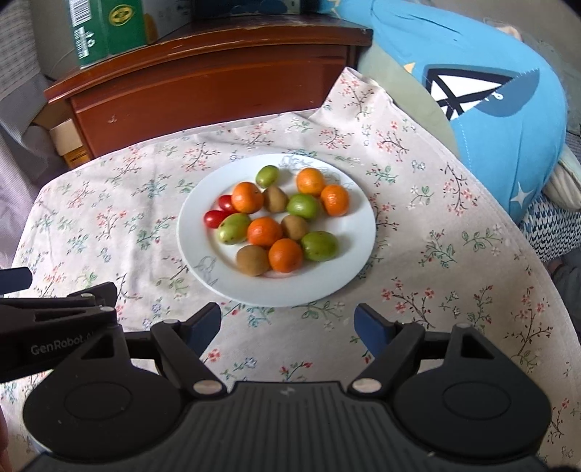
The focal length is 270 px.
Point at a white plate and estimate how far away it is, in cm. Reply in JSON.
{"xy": [341, 268], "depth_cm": 24.1}
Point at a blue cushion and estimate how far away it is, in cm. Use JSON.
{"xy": [490, 90], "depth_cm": 15.6}
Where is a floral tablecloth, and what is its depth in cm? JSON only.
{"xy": [435, 225], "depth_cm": 26.0}
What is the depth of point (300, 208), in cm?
26.3
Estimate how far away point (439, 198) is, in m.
0.26
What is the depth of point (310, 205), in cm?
26.2
